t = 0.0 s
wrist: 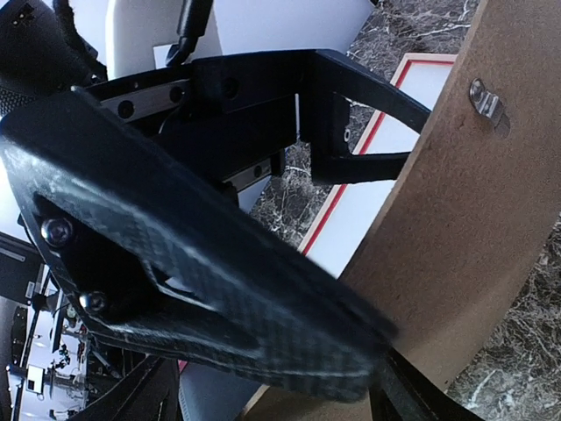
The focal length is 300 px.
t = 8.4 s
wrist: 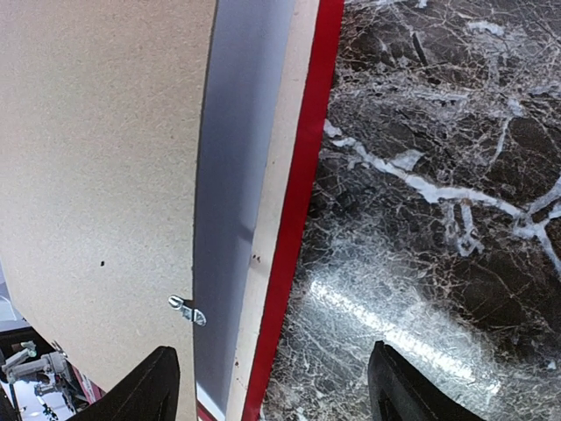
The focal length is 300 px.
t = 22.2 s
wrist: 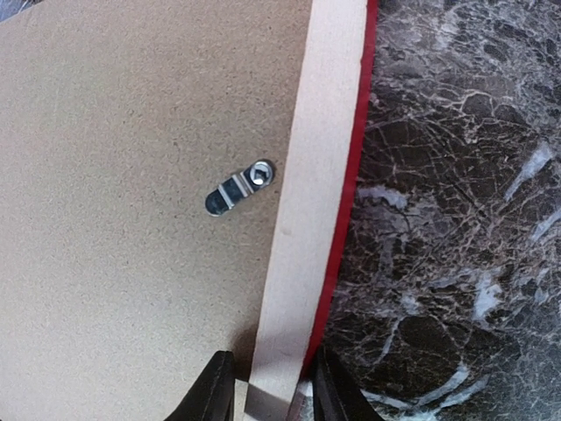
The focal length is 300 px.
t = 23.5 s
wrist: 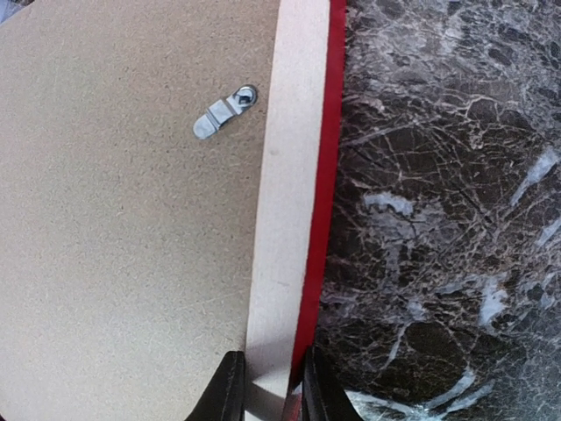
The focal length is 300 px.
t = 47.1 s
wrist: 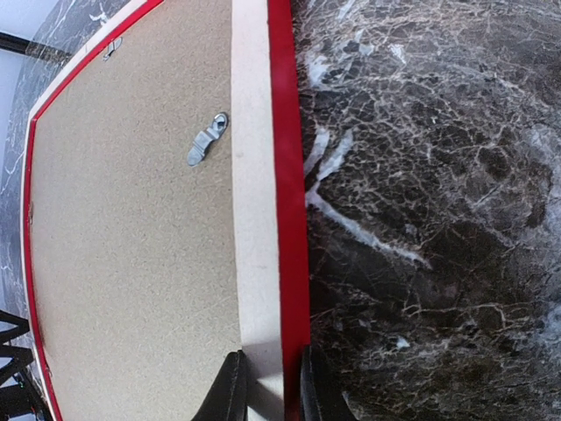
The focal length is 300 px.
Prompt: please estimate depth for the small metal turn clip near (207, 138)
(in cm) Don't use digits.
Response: Twelve centimetres

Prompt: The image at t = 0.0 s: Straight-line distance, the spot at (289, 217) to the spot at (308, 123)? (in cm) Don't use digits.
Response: Forty-eight centimetres

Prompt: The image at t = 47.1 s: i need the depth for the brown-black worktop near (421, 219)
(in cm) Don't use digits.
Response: Eight centimetres

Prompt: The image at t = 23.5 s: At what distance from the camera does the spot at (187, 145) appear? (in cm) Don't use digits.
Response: Ten centimetres

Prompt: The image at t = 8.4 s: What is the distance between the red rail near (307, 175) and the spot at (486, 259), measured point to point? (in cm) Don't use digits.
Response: Nine centimetres

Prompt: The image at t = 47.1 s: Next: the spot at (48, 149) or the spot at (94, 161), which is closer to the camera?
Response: The spot at (94, 161)

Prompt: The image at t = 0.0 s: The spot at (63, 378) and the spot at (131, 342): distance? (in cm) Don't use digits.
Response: Three hundred sixty-two centimetres

